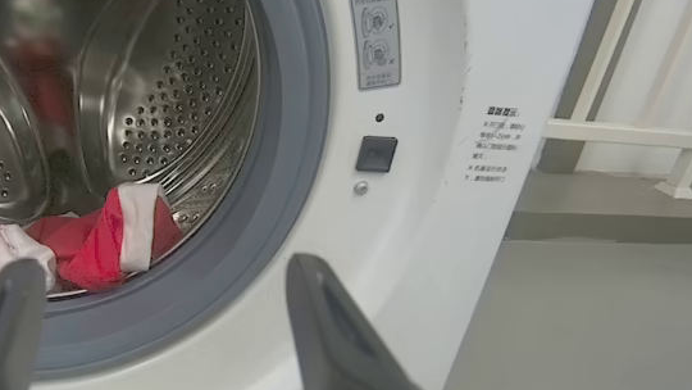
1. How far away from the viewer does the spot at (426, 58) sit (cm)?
38.7 centimeters, roughly.
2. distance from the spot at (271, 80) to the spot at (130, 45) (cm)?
approx 35.4 centimeters
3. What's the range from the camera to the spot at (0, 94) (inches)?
Depth: 24.5 inches.
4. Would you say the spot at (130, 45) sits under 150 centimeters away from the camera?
Yes.
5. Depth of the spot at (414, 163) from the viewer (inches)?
That's 16.3 inches.
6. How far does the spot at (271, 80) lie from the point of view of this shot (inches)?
About 14.4 inches from the camera.
